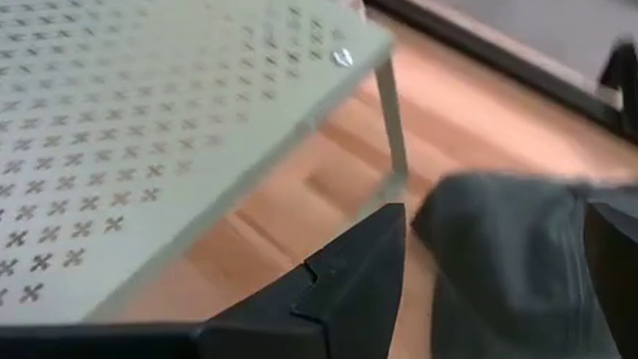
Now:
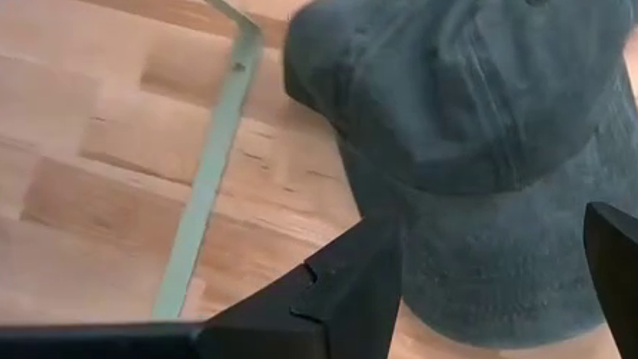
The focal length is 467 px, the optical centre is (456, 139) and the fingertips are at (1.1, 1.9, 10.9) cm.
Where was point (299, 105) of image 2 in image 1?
[416, 239]
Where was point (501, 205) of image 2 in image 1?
out of view
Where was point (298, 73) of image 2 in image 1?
[437, 212]
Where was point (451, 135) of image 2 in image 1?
[542, 294]
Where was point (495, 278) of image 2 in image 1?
out of view
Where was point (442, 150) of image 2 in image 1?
[531, 304]
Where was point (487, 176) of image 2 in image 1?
[557, 334]
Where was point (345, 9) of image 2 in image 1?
[483, 185]
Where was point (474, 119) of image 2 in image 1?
[563, 288]
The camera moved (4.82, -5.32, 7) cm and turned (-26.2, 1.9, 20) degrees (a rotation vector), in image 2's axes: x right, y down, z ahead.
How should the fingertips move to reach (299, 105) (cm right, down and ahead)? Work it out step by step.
In image 1: (416, 239)
Lens distortion: small
Corrected for the turn = (416, 239) rotated by (26.2, -1.9, -20) degrees = (400, 37)
Disparity in x = 400 - 299 = 101 px
Pixels from centre = 400 - 456 = -56 px
Depth = (focal length × move right - pixels from centre × move ahead) / disparity = (467 × 4.82 - (-56) × 7) / 101 = (2250.94 - (-392)) / 101 = 2642.94 / 101 = 26.2 cm
Right of the camera = (x - centre x) × depth / focal length = (299 - 456) × 26.2 / 467 = -8.8 cm
Down from the camera = (y - centre y) × depth / focal length = (105 - 139) × 26.2 / 467 = -1.9 cm
From the fingertips = (right, down, depth) - fingertips = (-8.8, -1.9, 26.2) - (1.1, 1.9, 10.9) = (-9.9, -3.8, 15.3) cm
Would the fingertips close on that exact spot? no
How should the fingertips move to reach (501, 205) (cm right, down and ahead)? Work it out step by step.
In image 1: out of view, so can't triangulate
Estimated depth ≈ 22.4 cm
Right of the camera = (x - centre x) × depth / focal length = (501 - 456) × 22.4 / 467 = 2.2 cm
Down from the camera = (y - centre y) × depth / focal length = (205 - 139) × 22.4 / 467 = 3.2 cm
From the fingertips = (right, down, depth) - fingertips = (2.2, 3.2, 22.4) - (1.1, 1.9, 10.9) = (1.1, 1.3, 11.5) cm
Would the fingertips close on that exact spot? no
